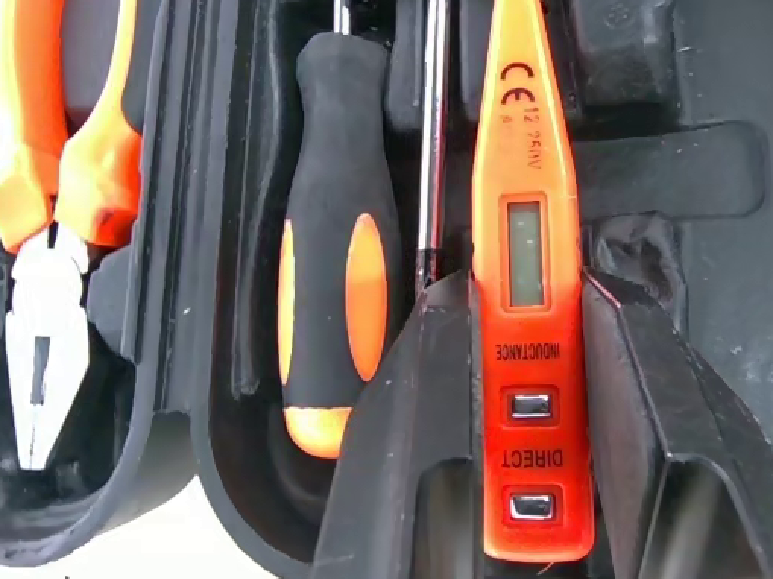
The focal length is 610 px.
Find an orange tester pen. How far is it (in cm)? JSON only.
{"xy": [524, 242], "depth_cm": 9.1}
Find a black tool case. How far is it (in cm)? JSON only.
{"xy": [722, 91], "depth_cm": 11.5}
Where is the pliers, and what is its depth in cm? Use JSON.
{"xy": [46, 333], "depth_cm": 12.3}
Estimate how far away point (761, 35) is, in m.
0.12
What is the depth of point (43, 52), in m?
0.14
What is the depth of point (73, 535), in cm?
10.8
